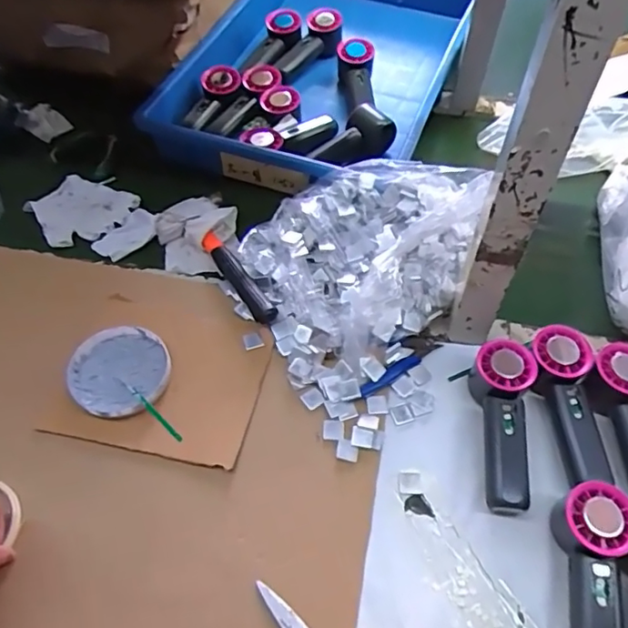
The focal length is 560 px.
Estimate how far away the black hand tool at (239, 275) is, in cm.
64.5
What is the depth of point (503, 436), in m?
0.52
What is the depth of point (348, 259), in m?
0.59
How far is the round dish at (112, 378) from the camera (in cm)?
58.0
